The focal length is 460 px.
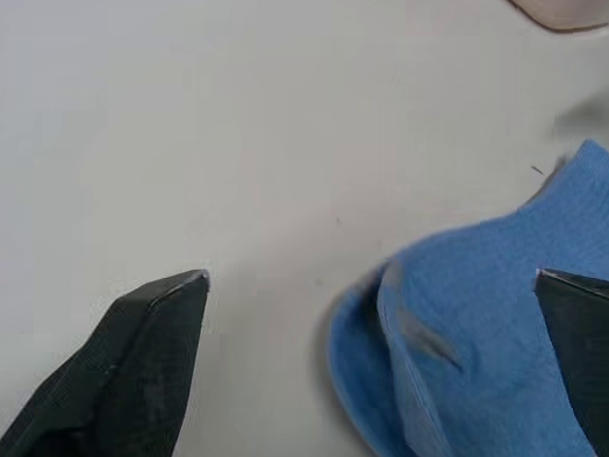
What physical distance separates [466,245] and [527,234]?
0.035 m

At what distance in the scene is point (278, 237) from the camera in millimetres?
152

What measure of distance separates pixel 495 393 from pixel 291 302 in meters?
0.068

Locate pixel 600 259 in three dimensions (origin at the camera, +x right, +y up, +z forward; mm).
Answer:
(126, -13, 189)

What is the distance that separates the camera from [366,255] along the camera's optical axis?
0.159 metres

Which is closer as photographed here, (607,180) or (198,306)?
(198,306)

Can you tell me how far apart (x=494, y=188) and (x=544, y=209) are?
0.023 m

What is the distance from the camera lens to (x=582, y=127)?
26.8 cm

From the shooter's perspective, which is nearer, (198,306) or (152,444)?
(152,444)

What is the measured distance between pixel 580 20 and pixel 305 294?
357 millimetres

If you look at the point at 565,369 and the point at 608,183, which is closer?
the point at 565,369

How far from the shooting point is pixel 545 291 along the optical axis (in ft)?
0.299

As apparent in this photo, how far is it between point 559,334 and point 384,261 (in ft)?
0.254

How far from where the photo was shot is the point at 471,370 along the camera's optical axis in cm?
13.8

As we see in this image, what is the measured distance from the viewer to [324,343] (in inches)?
5.29

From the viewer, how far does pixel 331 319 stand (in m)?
0.137

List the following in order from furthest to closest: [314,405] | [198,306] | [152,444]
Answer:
[314,405] → [198,306] → [152,444]

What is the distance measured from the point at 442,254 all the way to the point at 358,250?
3.1 cm

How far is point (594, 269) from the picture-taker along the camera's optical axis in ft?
0.604

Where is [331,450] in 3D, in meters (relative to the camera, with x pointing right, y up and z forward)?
(0.007, -0.057, 0.118)

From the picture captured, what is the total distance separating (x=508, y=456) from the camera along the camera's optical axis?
125mm

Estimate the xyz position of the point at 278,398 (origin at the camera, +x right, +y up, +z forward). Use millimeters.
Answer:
(-7, -45, 121)

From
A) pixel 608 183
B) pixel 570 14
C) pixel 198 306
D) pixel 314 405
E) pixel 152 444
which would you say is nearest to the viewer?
pixel 152 444
